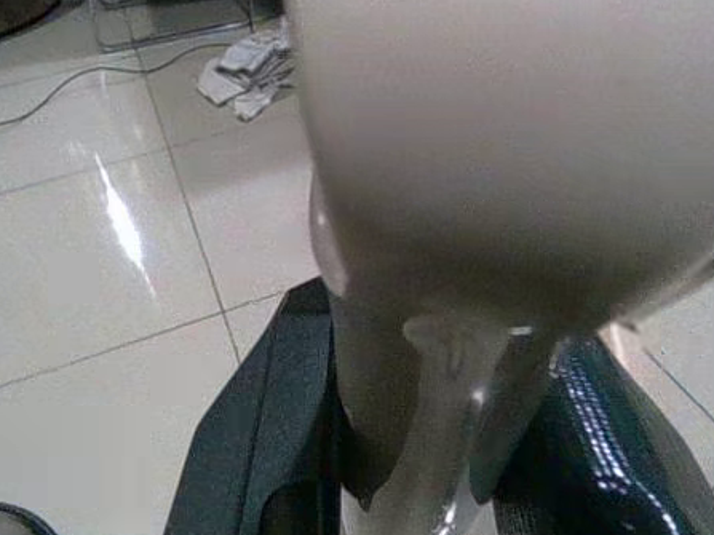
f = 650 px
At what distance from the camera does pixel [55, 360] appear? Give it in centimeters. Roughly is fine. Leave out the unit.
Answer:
94
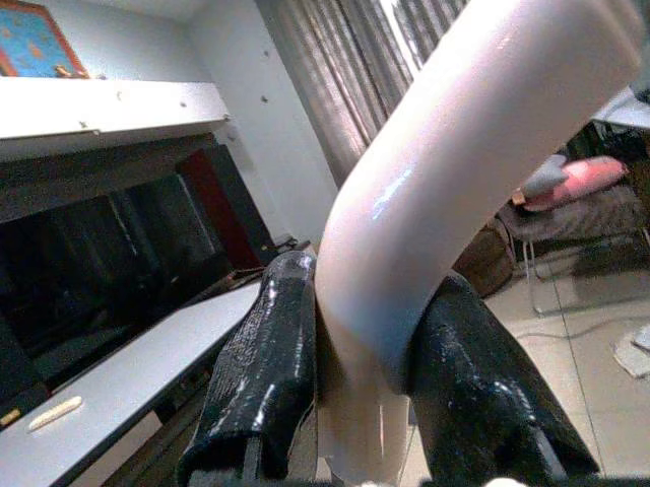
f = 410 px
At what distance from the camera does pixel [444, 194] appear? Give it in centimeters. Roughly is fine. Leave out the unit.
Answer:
6
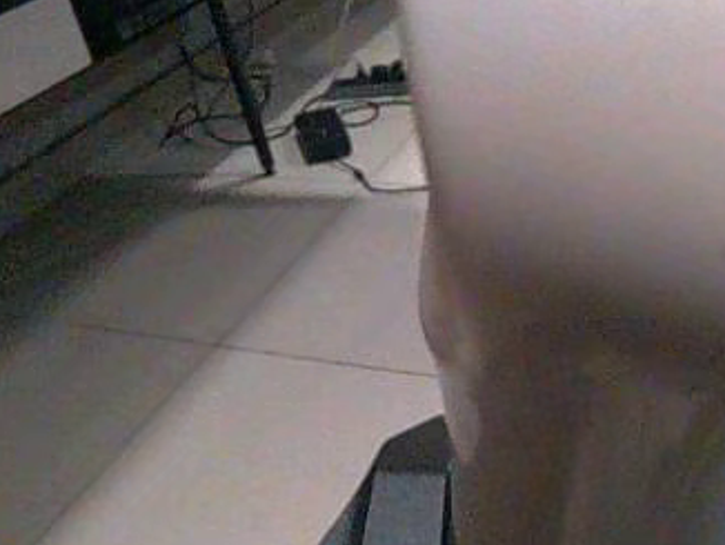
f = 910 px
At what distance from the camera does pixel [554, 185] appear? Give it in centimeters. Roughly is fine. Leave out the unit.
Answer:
5
